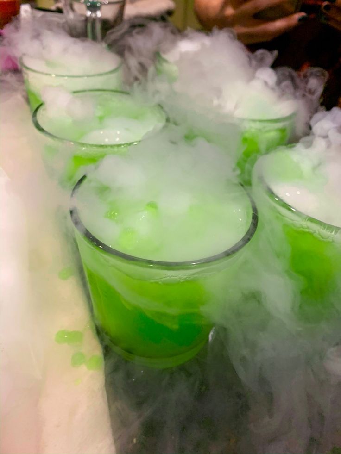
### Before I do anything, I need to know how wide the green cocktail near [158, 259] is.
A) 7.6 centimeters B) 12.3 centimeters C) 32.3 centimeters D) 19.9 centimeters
A) 7.6 centimeters

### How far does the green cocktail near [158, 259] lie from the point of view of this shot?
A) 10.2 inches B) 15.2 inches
A) 10.2 inches

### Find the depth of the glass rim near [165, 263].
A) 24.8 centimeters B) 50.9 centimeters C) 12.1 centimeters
A) 24.8 centimeters

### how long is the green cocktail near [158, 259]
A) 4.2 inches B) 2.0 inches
A) 4.2 inches

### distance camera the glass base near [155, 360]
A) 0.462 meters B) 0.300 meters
B) 0.300 meters

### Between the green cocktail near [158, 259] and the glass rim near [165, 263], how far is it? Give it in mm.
11 millimeters

